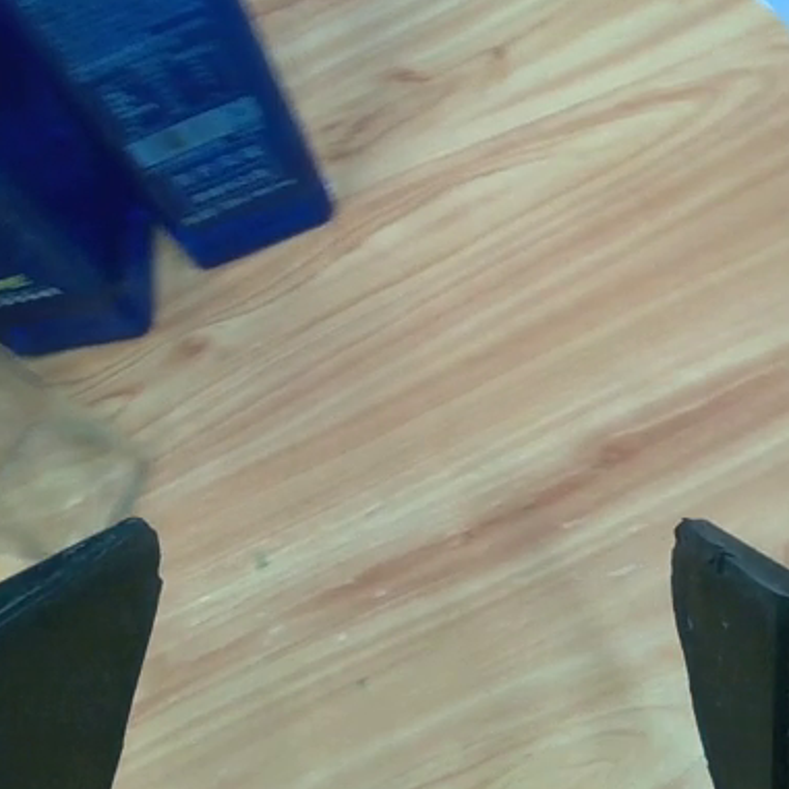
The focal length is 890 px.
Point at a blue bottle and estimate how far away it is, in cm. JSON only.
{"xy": [125, 1], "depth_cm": 23.0}
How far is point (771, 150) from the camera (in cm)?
32.8
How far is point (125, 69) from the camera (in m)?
0.25
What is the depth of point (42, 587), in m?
0.11
